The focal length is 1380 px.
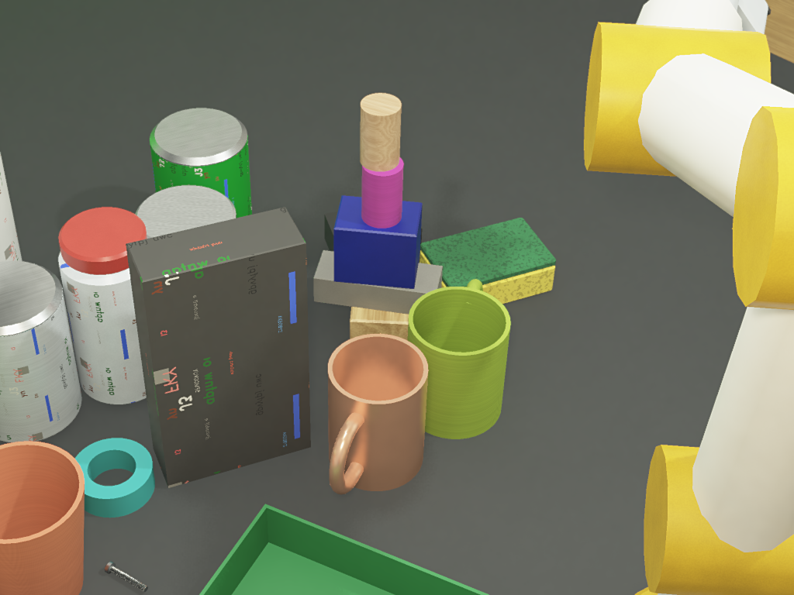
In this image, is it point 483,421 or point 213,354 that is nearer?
point 213,354

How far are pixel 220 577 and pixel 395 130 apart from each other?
0.320 meters

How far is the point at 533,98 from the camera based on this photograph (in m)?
1.298

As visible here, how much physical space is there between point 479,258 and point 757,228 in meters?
0.541

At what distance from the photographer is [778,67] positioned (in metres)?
1.349

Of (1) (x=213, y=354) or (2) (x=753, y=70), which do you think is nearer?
(2) (x=753, y=70)

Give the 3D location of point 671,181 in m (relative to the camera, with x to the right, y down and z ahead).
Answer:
(0.239, -0.101, 1.205)

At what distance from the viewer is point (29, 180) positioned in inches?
46.52

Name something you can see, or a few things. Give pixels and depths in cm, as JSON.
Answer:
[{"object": "cylinder", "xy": [382, 197], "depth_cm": 96.8}]

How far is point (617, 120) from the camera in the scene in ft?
2.304

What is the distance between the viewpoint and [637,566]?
0.892 metres

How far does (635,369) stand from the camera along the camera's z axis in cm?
102.8

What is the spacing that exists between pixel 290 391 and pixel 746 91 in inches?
15.94

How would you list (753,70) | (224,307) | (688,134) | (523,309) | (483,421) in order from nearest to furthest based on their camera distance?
1. (688,134)
2. (753,70)
3. (224,307)
4. (483,421)
5. (523,309)

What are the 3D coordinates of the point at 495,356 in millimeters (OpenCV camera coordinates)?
(67, 40, 931)

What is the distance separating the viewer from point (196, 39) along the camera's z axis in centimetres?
136.1

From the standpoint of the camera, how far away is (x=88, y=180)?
46.61 inches

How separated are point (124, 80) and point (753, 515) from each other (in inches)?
32.57
